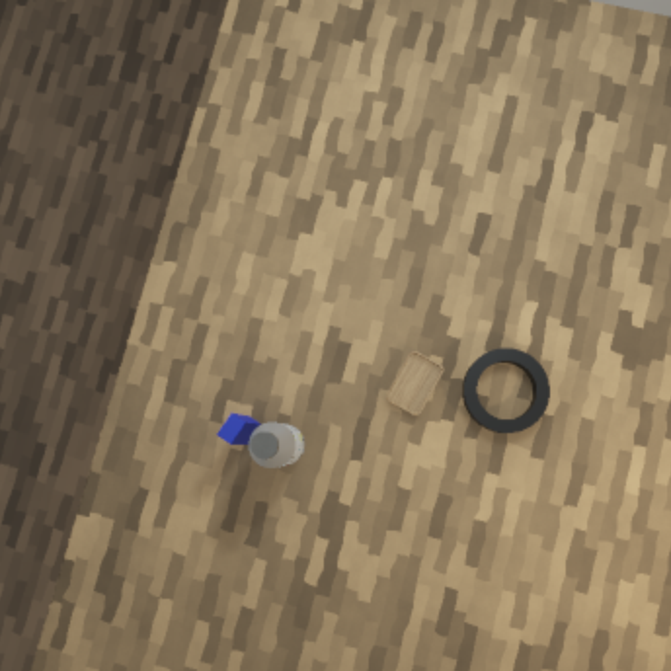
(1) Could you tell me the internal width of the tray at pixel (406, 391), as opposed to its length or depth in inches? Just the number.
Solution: 1.8
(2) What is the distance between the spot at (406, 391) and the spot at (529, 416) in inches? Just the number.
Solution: 6.3
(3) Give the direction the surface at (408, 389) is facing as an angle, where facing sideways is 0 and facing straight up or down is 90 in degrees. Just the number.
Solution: 89
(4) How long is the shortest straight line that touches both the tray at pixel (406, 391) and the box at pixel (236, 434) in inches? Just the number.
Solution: 6.7
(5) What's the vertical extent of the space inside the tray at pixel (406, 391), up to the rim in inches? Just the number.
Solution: 0.3
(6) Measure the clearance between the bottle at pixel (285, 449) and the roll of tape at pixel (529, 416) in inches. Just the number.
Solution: 8.5
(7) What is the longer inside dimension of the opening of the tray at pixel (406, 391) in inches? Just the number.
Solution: 2.8
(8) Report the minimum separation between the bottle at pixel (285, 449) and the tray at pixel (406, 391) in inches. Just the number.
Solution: 4.8
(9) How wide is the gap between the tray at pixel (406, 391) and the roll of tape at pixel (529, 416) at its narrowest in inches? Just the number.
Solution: 1.1
